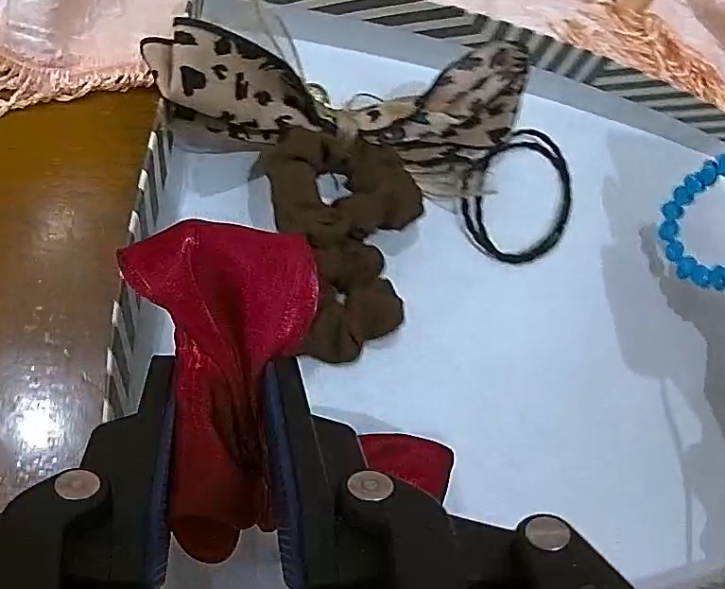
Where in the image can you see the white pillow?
The camera can't see the white pillow from here.

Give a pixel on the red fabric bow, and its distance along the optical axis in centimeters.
(228, 310), 11 cm

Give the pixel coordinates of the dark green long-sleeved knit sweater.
I can't tell, because I don't see any dark green long-sleeved knit sweater.

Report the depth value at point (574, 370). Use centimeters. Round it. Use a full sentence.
The range from the camera to point (574, 370) is 22 cm.

